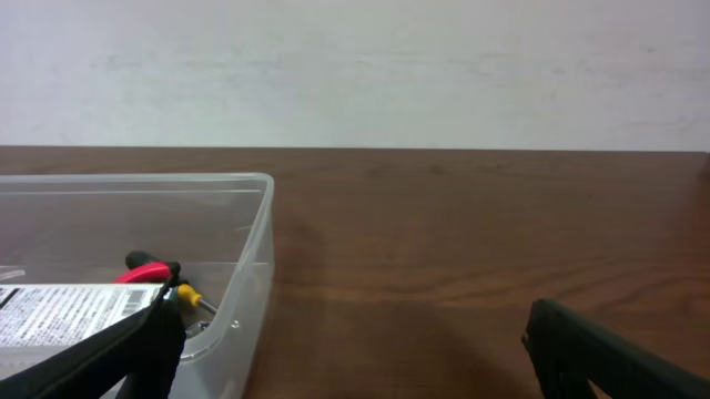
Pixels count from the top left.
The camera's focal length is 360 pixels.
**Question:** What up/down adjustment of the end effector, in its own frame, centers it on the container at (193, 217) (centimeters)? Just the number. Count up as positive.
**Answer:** -9.0

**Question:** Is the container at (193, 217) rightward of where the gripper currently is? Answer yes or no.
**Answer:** no

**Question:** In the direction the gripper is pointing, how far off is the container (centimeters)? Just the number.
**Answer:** 23.5

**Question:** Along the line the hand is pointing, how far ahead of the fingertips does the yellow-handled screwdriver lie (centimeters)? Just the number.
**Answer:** 17.6

